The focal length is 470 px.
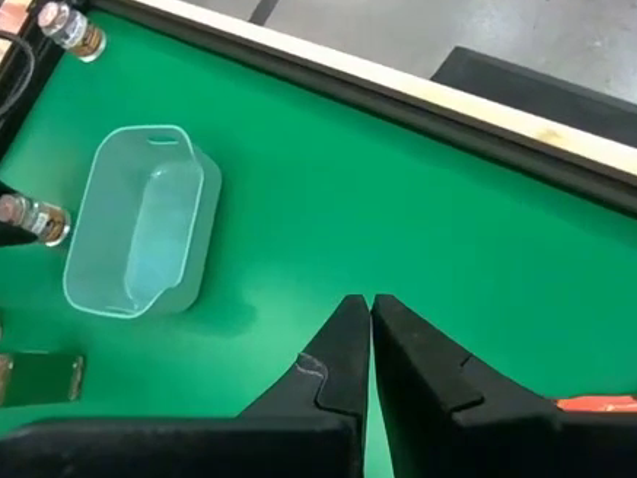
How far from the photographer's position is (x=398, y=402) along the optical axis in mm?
83

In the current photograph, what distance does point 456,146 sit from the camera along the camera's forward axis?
342 millimetres

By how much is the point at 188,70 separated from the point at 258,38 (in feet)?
0.297

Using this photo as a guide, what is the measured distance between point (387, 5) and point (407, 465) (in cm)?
155.4

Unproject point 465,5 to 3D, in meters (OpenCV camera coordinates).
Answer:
(0.416, -0.661, 1.321)

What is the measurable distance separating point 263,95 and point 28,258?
0.312 m

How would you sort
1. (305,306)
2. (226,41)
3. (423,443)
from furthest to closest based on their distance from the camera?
(226,41) → (305,306) → (423,443)

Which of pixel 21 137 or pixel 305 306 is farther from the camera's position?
pixel 21 137

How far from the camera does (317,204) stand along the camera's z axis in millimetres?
382

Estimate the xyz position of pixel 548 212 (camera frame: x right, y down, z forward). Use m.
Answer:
(0.152, -0.018, 0.308)

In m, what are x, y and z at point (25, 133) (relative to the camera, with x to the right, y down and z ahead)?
(-0.349, -0.126, 0.572)

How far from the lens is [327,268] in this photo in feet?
1.197

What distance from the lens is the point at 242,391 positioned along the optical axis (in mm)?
370

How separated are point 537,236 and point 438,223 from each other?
0.066 meters

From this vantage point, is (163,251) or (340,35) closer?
(163,251)

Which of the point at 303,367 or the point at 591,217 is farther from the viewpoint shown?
the point at 591,217

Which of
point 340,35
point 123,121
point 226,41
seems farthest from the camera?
point 340,35

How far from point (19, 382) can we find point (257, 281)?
0.207 metres

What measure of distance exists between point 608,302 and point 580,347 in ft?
0.106

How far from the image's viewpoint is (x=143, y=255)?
1.437ft

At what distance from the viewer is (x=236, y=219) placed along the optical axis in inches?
16.19

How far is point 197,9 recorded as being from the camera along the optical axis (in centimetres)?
50.3

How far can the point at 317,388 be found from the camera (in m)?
0.064
